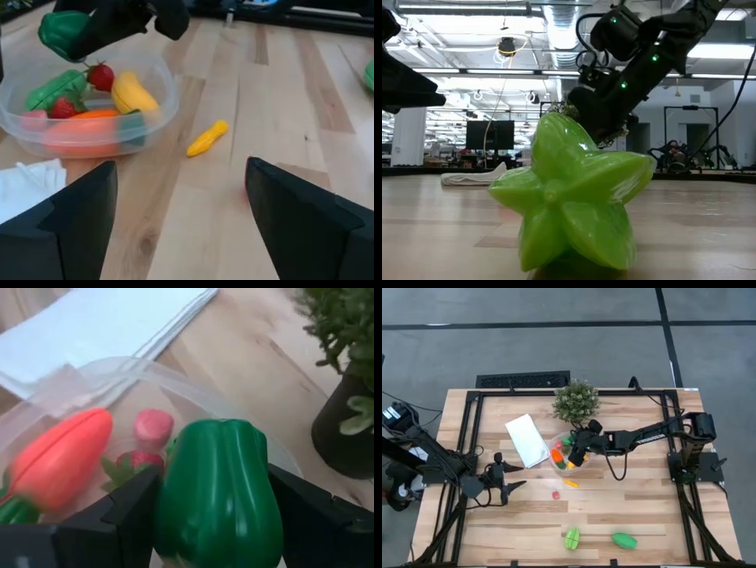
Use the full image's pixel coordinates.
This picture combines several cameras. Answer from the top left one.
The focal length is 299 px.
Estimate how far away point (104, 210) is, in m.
0.087
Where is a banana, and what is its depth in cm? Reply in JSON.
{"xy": [134, 97], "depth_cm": 31.2}
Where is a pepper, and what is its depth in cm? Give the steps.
Position in the image: (66, 34)
Opposite edges: (53, 52), (68, 11)
Apparent size = sqrt((68 - 53)^2 + (52 - 11)^2) = 44 px
True size ≈ 4.3 cm
Distance = focal length * true size / apparent size = 299 * 4.3 / 44 = 29.2 cm
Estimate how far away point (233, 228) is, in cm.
23.2
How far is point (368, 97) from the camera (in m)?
0.406
